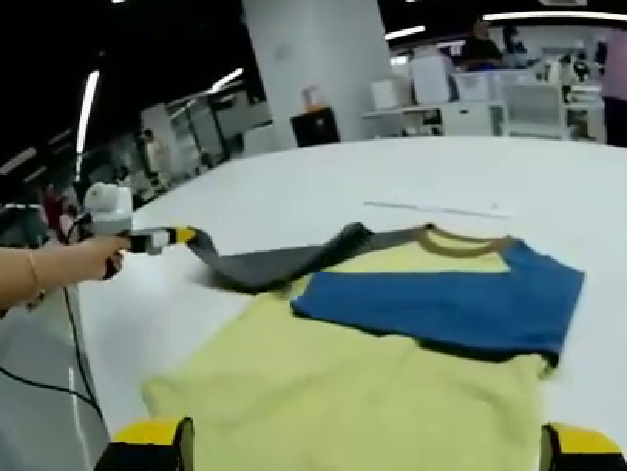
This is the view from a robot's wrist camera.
Input: Judge whether the garment at <366, 419> lies more than 0.5 m away from the camera.
Options: No | Yes
Output: No
Input: Judge whether point <298, 53> lies more than 4.2 m away from the camera.
Options: Yes | No
Output: No
Input: Judge whether point <303, 414> lies more than 0.5 m away from the camera.
Options: Yes | No
Output: No
Input: Judge whether point <175, 196> lies more than 0.9 m away from the camera.
Options: No | Yes
Output: Yes
Input: Judge whether point <329, 34> lies more than 1.8 m away from the camera.
Options: Yes | No
Output: Yes
Input: Judge whether point <511, 133> lies more than 1.1 m away from the camera.
Options: No | Yes
Output: Yes
Input: Report the depth value at point <487, 37>.
Options: 2.60 m | 1.50 m
Output: 2.60 m
Input: Give me the depth of point <226, 229>.
Options: 1.65 m | 0.76 m
Output: 0.76 m
